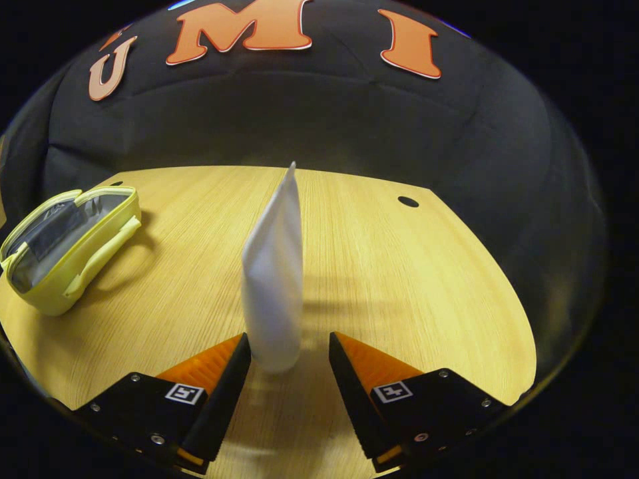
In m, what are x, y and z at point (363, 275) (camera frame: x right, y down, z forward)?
(0.059, 0.053, 0.273)

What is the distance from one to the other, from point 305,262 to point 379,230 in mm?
163

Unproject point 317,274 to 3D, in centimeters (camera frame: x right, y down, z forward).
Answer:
(-0.1, 5.0, 26.5)

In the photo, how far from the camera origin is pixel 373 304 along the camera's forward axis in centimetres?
23.5

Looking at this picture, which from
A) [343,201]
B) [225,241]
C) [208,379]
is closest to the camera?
[208,379]

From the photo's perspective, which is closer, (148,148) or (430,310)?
(430,310)

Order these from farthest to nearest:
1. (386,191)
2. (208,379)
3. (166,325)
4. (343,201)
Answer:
(386,191) → (343,201) → (166,325) → (208,379)

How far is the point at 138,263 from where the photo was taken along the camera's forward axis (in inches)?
8.76

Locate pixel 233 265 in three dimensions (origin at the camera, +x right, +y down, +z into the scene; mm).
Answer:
(-109, 39, 256)

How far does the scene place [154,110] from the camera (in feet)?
1.16

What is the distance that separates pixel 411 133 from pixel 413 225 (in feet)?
0.98

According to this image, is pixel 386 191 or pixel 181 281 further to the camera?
pixel 386 191

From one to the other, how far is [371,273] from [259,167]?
46.4 cm

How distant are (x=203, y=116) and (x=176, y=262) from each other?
17.84 inches

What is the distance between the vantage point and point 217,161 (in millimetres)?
530

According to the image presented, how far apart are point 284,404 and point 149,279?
23.3 centimetres

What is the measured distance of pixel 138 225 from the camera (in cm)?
23.2

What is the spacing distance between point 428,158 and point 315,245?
473mm

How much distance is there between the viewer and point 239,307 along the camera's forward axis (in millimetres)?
207

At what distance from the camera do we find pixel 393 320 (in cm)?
21.8

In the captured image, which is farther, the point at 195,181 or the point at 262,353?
the point at 195,181

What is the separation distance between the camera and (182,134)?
43.8 centimetres

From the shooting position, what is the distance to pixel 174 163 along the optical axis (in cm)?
50.9
